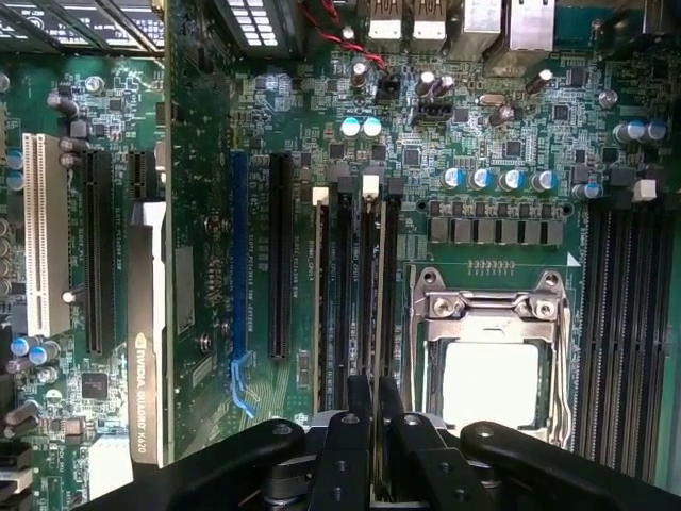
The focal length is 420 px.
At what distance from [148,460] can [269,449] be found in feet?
0.18

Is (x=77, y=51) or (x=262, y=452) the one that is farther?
(x=77, y=51)

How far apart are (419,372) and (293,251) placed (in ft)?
0.26

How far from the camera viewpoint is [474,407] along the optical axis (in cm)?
18.9

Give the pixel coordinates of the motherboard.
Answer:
[511, 128]

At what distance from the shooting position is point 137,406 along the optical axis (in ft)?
0.41

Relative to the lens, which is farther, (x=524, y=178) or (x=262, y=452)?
(x=524, y=178)

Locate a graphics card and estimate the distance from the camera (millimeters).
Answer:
[149,341], 123 millimeters

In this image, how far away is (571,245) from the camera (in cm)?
19.1

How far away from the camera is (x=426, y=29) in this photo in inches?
6.64

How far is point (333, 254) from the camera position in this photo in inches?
7.38

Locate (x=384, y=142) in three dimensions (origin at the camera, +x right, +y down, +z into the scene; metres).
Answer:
(0.020, -0.053, 0.187)

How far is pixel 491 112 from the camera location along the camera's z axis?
187 millimetres

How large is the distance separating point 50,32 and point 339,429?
0.611ft

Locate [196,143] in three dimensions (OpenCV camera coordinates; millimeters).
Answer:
(-47, -38, 136)

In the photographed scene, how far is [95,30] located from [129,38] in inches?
0.48

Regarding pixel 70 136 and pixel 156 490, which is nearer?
pixel 156 490

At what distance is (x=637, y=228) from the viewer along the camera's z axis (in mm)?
187

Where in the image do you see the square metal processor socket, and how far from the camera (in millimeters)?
(488, 318), 187 millimeters

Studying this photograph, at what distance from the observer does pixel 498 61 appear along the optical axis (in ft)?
0.56
